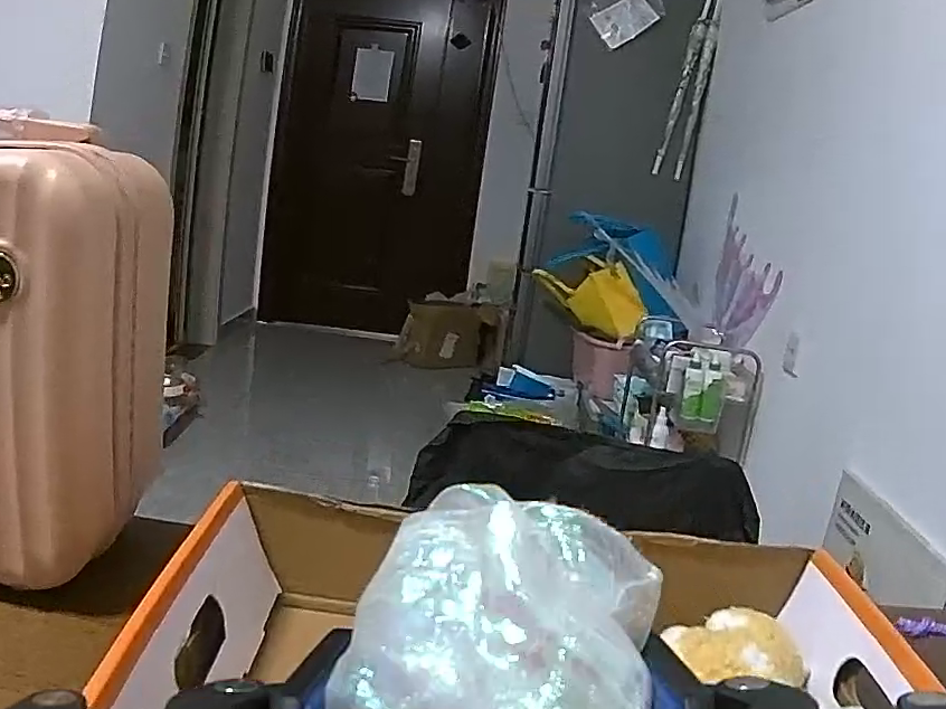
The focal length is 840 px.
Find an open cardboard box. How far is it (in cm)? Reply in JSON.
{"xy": [277, 557], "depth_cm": 44.0}
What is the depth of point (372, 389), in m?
3.672
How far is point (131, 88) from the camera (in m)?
2.526
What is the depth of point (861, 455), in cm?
140.0
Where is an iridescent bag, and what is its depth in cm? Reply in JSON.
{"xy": [501, 680], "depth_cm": 11.1}
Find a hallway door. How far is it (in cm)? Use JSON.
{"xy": [375, 143], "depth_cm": 443.9}
